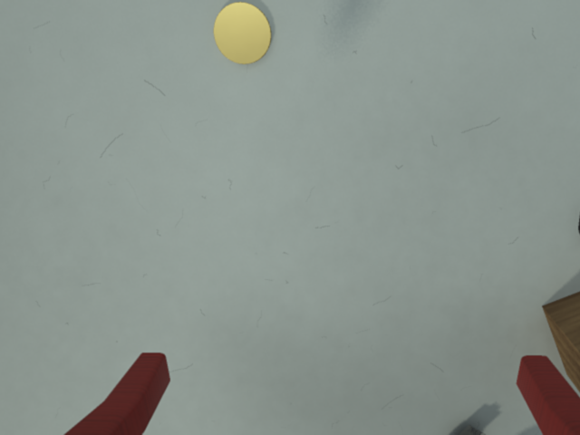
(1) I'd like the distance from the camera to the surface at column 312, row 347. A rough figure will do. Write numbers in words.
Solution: Two hundred seventeen millimetres
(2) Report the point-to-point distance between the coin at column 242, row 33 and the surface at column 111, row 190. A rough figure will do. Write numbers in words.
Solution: Eighty-eight millimetres
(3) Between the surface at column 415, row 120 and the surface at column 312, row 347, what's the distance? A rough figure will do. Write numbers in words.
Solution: One hundred twenty-one millimetres
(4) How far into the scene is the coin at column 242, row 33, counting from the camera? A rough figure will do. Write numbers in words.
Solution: One hundred sixty-three millimetres
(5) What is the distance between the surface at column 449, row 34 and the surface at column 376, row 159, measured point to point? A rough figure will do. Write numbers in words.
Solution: Fifty-four millimetres
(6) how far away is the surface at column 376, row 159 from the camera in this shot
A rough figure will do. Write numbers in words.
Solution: One hundred seventy-eight millimetres
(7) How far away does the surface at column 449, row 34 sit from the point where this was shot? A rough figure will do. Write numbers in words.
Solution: One hundred fifty-eight millimetres
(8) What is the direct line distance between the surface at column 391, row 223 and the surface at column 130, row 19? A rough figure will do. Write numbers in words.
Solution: One hundred thirty-one millimetres
